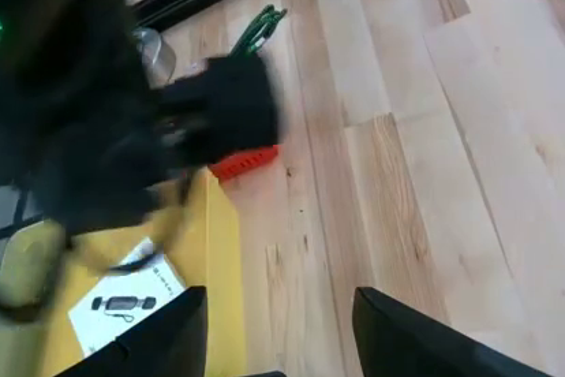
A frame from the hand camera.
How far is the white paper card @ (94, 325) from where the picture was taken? About 420 millimeters
